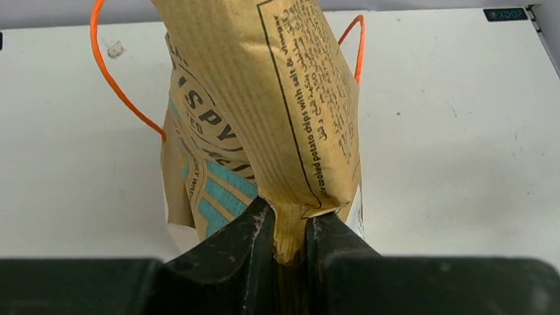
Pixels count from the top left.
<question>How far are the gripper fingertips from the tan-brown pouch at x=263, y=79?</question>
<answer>It measures 6.1 cm.</answer>
